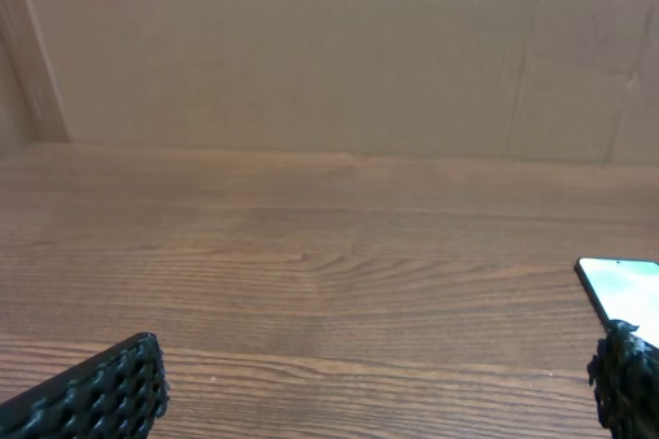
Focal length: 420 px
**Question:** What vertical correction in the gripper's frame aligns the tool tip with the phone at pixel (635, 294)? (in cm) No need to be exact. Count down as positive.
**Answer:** 15

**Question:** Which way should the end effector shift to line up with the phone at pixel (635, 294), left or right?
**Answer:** right

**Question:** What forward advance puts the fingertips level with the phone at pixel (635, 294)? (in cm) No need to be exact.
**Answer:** 21

